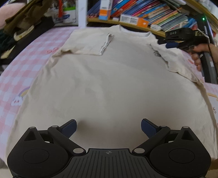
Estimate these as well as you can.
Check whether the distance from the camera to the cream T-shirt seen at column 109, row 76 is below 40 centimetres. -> yep
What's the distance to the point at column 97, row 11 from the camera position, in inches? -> 18.0 inches
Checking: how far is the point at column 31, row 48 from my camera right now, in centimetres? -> 30.5 centimetres
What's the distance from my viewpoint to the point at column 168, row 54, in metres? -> 0.352 metres
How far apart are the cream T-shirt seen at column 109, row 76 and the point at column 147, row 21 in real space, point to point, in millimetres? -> 425 millimetres
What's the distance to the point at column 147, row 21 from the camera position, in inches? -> 16.9 inches
